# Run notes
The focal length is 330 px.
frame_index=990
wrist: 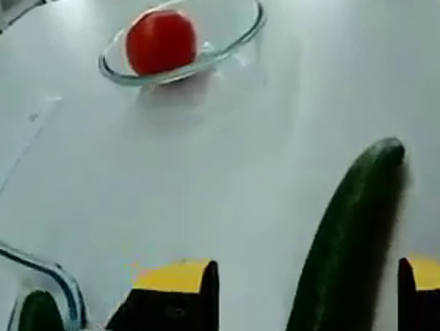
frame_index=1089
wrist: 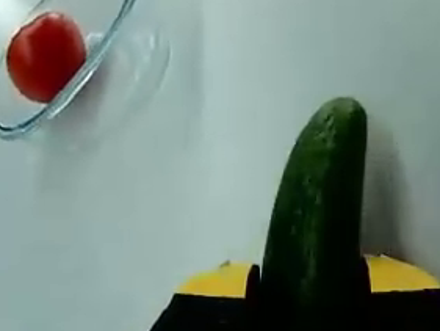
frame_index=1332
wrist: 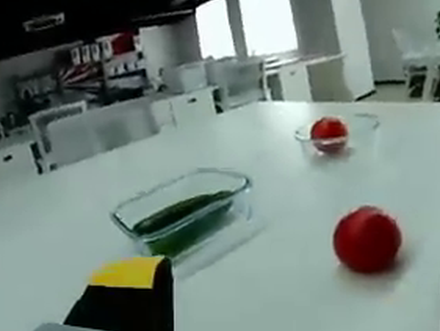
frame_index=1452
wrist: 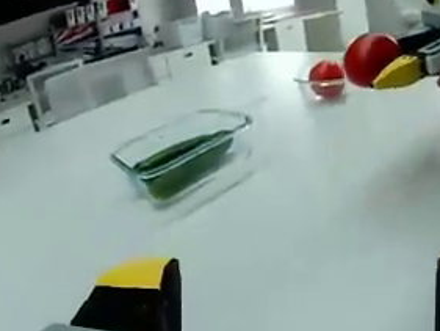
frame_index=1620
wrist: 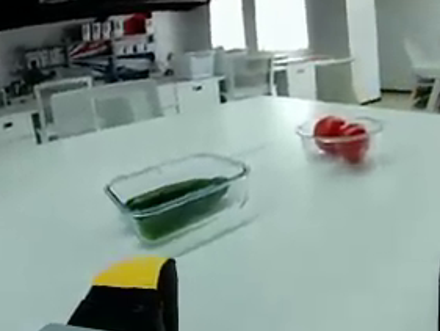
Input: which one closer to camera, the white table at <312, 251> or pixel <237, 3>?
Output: the white table at <312, 251>
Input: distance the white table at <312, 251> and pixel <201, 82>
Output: 2.466 m
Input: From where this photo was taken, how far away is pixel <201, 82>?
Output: 2.685 m
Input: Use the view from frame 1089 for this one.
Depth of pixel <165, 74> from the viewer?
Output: 0.243 m
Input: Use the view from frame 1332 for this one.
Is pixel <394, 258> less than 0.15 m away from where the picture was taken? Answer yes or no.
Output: no
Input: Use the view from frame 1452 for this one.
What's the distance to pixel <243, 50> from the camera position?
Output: 2.856 m
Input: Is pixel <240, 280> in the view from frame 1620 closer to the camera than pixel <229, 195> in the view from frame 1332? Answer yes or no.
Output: yes
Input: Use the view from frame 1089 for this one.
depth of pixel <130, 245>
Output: 0.204 m
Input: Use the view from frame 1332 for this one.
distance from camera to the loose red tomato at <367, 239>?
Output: 0.291 m
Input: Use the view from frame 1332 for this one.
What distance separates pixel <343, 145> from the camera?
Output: 0.604 m
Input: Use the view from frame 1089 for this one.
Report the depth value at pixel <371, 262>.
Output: 0.100 m
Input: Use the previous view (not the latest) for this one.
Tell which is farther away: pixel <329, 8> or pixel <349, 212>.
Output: pixel <329, 8>
